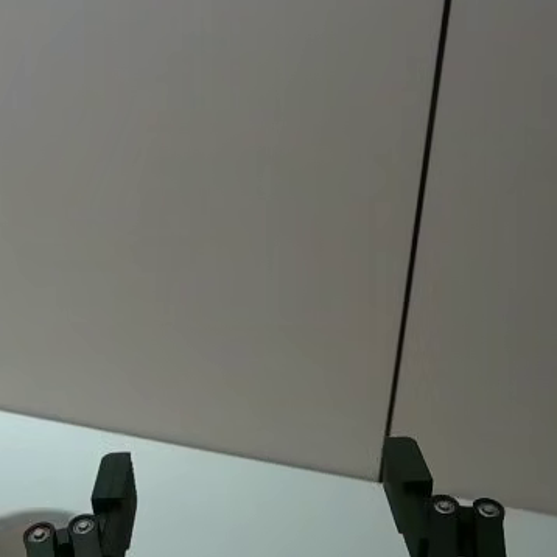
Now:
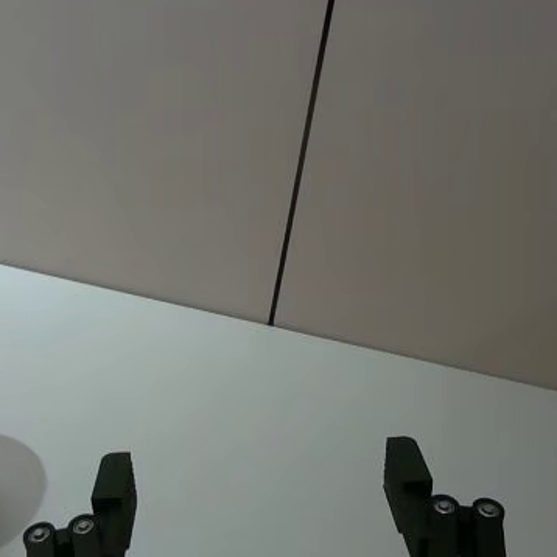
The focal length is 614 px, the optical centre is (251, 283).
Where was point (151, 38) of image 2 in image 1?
[242, 207]
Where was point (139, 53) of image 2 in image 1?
[230, 222]
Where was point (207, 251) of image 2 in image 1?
[304, 408]
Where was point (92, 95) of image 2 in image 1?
[184, 263]
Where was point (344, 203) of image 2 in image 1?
[447, 355]
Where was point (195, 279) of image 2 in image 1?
[292, 436]
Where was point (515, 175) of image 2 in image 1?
out of view
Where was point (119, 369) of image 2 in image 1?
[222, 545]
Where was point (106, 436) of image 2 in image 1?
out of view
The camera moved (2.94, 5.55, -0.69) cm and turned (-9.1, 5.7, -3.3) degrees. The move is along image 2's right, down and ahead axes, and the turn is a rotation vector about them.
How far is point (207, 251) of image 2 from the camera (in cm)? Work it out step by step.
Same point in image 1: (304, 408)
Lens distortion: small
Without the rotation = (304, 408) rotated by (9.1, -5.7, 3.3) degrees = (238, 310)
Disparity in y = 310 - 251 = 59 px
Pixels from centre = 310 - 283 = 27 px
Depth = (focal length * move down - pixels from centre * move ahead) / disparity = (614 * 5.55 - 27 * (-0.69)) / 59 = (3407.7 - (-18.63)) / 59 = 3426.33 / 59 = 58.1 cm
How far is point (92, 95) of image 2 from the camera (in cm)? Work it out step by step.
Same point in image 1: (184, 263)
Lens distortion: small
Without the rotation = (184, 263) rotated by (9.1, -5.7, 3.3) degrees = (124, 157)
Disparity in y = 157 - 95 = 62 px
Pixels from centre = 157 - 283 = -126 px
Depth = (focal length * move down - pixels from centre * move ahead) / disparity = (614 * 5.55 - (-126) * (-0.69)) / 62 = (3407.7 - 86.94) / 62 = 3320.76 / 62 = 53.6 cm
